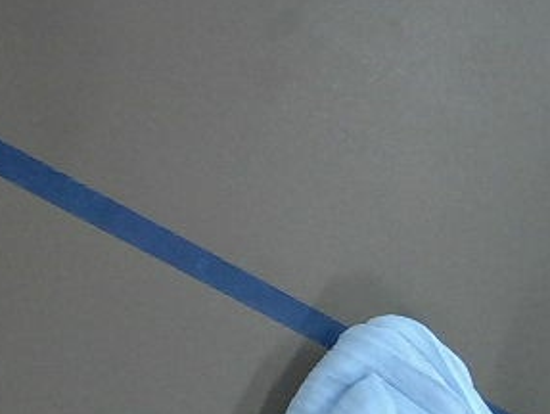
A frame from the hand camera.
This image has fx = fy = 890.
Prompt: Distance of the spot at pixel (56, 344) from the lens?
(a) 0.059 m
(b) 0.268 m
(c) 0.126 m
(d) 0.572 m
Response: (b)

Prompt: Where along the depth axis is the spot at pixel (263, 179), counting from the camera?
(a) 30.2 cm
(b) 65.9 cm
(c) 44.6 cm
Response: (a)

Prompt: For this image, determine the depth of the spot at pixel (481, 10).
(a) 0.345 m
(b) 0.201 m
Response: (a)

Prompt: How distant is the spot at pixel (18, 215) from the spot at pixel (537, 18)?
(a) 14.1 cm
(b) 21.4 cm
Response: (b)

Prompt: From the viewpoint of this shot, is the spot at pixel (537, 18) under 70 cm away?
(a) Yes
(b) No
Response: (a)

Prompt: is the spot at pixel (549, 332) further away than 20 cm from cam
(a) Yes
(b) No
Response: (a)

